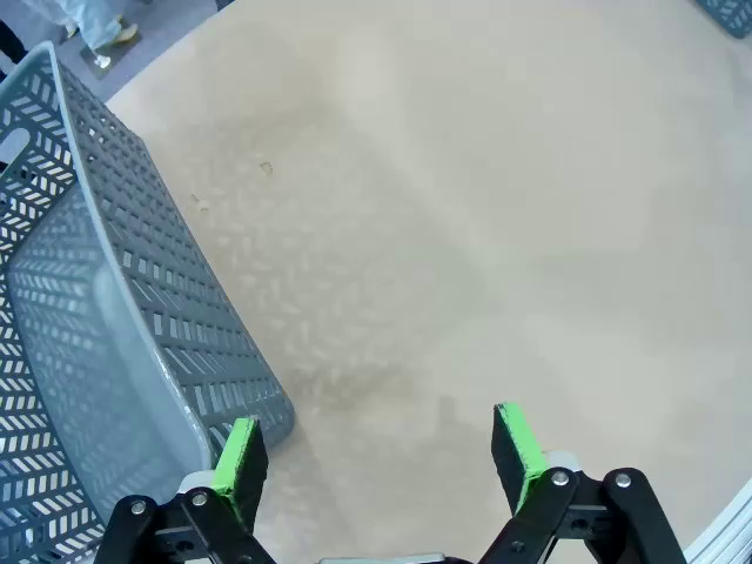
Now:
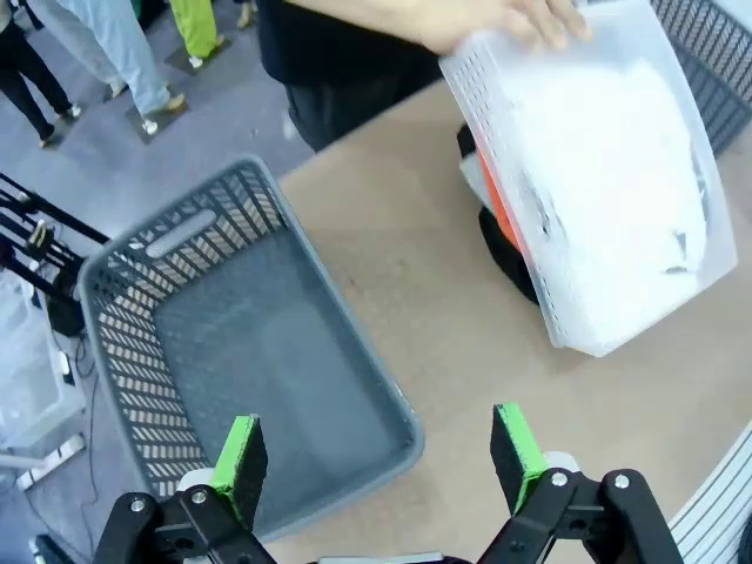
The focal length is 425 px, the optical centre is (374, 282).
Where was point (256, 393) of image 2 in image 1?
[96, 364]
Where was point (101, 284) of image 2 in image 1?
out of view
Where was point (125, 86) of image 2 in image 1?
[77, 25]
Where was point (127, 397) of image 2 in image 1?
out of view
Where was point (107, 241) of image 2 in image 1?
hidden
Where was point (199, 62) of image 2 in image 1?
out of view
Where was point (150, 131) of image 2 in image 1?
[104, 65]
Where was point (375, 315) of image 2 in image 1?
[231, 247]
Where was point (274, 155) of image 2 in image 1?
hidden
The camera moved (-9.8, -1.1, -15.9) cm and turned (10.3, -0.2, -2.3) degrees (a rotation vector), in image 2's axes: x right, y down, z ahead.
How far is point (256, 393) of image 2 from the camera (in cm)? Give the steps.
In image 1: (96, 364)
Lens distortion: too large to triangulate
Depth by eye ≈ 42.6 cm
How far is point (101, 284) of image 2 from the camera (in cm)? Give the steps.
In image 1: out of view, so can't triangulate
Depth by eye ≈ 37.5 cm
